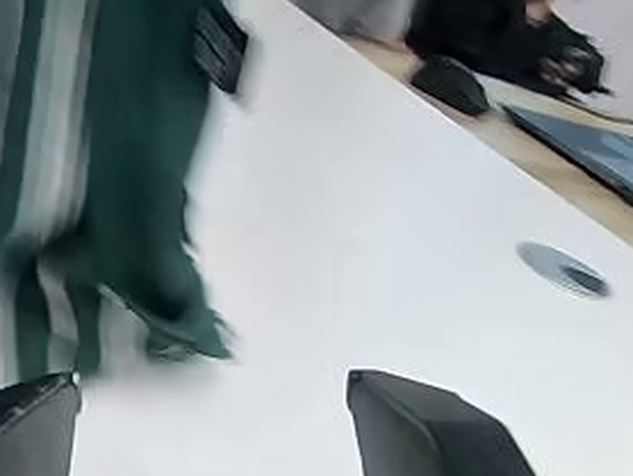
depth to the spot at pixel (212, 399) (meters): 0.218
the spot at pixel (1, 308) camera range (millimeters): 187
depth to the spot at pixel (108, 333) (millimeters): 220
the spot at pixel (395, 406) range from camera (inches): 3.3
